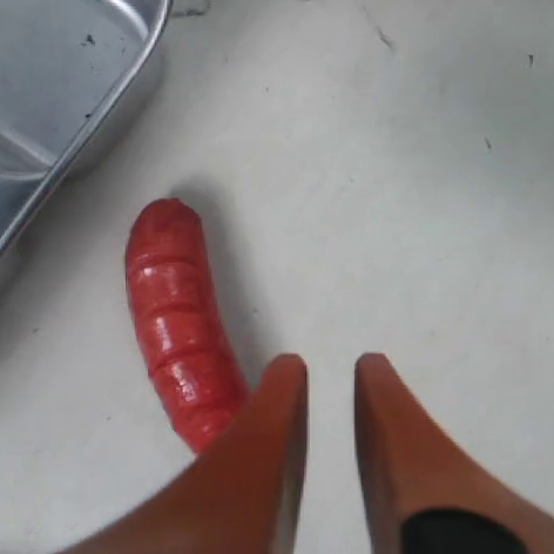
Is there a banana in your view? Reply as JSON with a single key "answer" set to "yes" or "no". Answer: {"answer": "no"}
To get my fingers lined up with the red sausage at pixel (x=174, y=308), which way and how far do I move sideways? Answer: 5.0 cm left
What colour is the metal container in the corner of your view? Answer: The metal container is silver-grey.
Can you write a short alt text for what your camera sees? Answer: A robot gripper reaches towards a sausage lying on a pale surface near a metal tray.
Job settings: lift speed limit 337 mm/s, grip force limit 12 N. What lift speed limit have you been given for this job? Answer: My lift speed limit is 337 mm/s.
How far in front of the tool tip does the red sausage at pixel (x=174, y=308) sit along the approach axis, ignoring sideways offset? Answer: 6.5 cm
